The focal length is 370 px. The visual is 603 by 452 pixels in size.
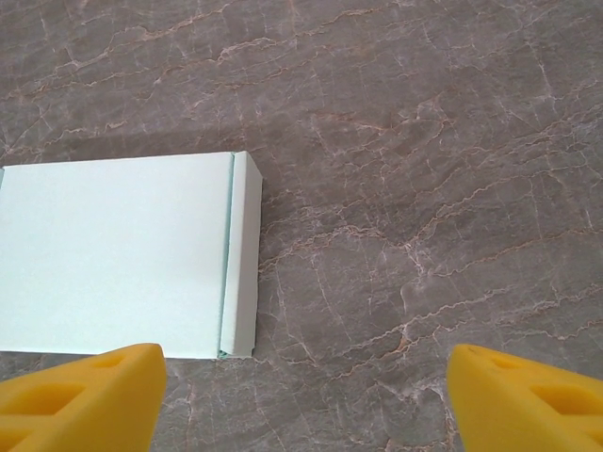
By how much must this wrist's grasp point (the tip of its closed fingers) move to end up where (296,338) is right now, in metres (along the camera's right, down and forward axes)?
(-0.005, 0.029, 0.110)

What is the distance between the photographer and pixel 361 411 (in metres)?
0.19

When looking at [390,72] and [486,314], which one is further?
[390,72]

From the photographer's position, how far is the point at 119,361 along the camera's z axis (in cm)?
8.0

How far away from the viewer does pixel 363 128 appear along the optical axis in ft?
0.74

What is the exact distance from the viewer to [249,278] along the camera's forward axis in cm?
19.7

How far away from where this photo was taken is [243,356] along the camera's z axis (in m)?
0.19

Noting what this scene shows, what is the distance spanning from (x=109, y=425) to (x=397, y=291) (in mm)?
157

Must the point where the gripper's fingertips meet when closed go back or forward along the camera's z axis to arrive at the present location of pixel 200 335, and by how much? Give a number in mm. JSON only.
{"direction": "forward", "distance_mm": 77}

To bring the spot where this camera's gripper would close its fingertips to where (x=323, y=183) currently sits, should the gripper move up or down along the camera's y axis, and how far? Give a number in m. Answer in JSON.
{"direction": "up", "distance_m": 0.059}

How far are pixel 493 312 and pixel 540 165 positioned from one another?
8.6 centimetres

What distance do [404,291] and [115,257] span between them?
153 millimetres

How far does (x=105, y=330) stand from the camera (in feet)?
0.58

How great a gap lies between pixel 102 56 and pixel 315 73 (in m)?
0.17

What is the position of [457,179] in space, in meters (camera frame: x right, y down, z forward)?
(0.087, -0.025, 0.209)

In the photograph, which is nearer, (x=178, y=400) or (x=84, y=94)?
(x=178, y=400)

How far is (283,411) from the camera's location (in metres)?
0.20

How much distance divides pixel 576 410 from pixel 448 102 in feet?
0.62

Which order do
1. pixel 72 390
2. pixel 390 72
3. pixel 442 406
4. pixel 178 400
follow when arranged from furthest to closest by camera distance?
1. pixel 390 72
2. pixel 178 400
3. pixel 442 406
4. pixel 72 390

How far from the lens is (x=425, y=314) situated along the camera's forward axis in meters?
0.20

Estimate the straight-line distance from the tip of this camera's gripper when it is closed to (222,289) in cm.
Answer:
9.2

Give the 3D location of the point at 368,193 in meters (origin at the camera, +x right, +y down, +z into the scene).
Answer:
(0.037, -0.017, 0.216)

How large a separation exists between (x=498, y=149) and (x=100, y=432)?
0.22 m

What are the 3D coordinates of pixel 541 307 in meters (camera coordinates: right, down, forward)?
(0.121, 0.043, 0.187)

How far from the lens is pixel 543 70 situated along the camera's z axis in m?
0.22

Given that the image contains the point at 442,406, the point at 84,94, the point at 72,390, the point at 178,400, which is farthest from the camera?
the point at 84,94
